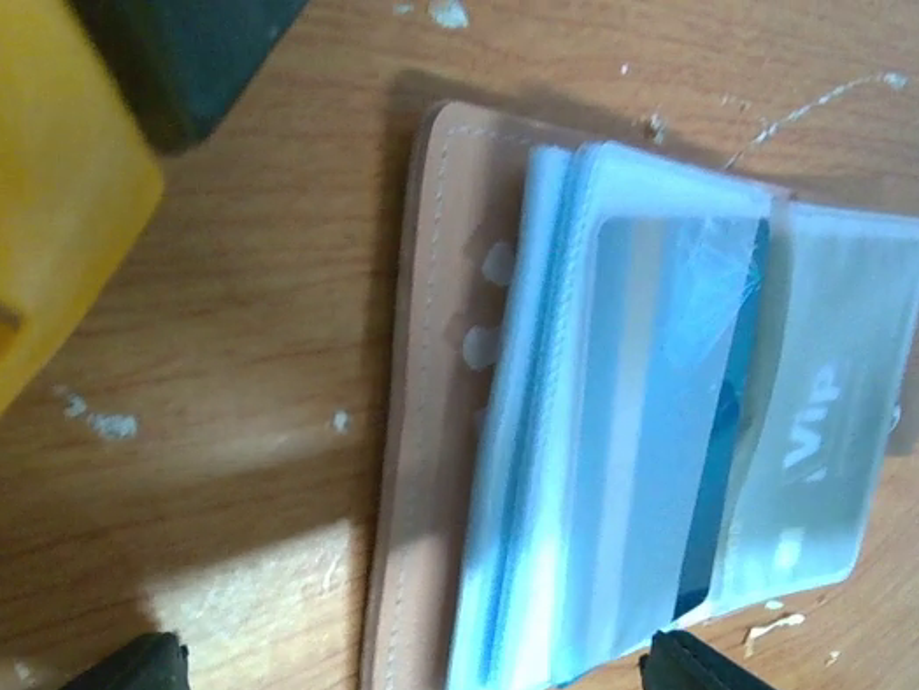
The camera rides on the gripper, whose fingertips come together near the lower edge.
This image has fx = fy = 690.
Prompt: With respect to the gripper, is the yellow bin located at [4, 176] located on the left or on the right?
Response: left

